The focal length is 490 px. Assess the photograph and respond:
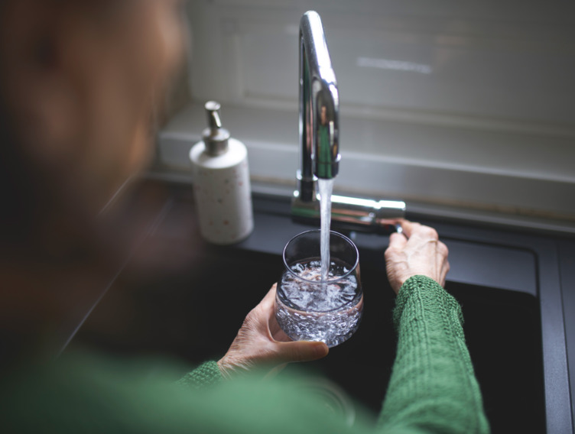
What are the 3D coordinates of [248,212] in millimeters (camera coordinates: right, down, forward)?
(-71, -9, 887)

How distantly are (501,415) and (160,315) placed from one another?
0.60 m

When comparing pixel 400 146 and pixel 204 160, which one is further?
pixel 400 146

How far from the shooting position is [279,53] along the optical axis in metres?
1.03

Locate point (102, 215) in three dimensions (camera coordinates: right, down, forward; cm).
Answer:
(-36, 0, 94)

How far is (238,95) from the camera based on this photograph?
1.12 metres

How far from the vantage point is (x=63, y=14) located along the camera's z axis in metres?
0.33

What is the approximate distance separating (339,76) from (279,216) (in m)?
0.33

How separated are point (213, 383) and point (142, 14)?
0.45 metres

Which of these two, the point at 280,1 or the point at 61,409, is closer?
the point at 61,409

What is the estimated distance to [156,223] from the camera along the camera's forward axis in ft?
3.15

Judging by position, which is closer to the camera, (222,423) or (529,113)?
(222,423)

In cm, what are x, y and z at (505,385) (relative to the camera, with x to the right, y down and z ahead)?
(36, 28, 81)

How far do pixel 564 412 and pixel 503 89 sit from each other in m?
0.60

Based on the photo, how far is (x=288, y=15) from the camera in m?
0.98

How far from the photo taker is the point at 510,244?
2.94 ft

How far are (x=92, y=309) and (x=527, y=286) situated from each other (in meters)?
0.72

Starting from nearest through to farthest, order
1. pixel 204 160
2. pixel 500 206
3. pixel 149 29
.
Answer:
1. pixel 149 29
2. pixel 204 160
3. pixel 500 206

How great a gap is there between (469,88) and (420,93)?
0.09m

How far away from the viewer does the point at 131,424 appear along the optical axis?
17.5 inches

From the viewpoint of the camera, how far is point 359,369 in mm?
844

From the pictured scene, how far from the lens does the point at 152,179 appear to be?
1.07 meters

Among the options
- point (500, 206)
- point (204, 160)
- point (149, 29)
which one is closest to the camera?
point (149, 29)
